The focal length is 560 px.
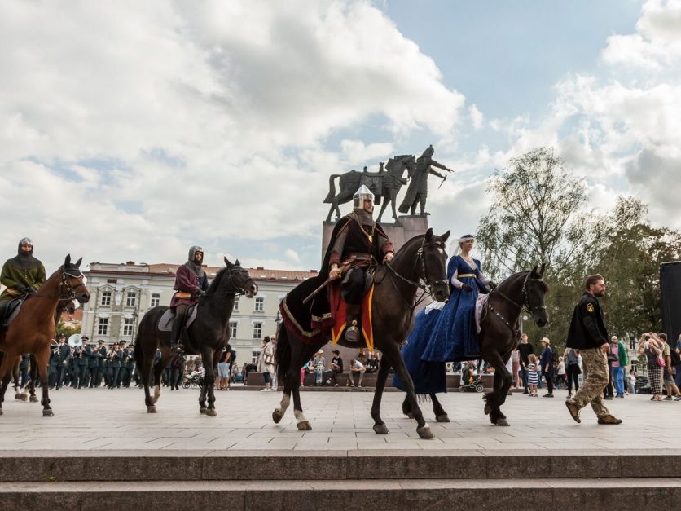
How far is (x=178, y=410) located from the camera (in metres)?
10.2

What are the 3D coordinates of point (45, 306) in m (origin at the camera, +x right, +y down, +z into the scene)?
(-4.68, 0.81, 8.79)

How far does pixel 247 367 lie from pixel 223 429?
27.0 m

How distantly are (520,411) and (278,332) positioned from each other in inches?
230

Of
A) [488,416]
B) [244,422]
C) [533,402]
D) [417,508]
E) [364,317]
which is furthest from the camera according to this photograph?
[533,402]

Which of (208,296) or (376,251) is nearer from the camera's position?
(376,251)

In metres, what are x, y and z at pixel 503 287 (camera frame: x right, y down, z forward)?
(2.33, 0.46, 7.99)

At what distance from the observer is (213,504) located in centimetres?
401

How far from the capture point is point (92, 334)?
66867mm

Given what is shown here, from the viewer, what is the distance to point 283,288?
7190cm

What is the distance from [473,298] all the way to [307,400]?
25.0ft

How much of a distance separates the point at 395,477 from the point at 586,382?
459 centimetres

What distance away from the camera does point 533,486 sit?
422 centimetres

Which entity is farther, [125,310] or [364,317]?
[125,310]

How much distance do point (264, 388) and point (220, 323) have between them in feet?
47.0

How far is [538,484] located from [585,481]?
1.53ft

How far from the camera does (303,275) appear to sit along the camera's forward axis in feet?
261

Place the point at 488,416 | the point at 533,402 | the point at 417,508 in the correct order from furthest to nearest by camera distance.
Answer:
1. the point at 533,402
2. the point at 488,416
3. the point at 417,508

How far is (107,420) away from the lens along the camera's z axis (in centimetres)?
758

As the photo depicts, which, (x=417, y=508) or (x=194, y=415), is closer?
(x=417, y=508)

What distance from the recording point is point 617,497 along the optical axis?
13.8ft

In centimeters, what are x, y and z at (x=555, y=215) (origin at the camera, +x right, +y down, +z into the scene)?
(1330, -247, 3456)

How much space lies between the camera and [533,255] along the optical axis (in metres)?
34.2
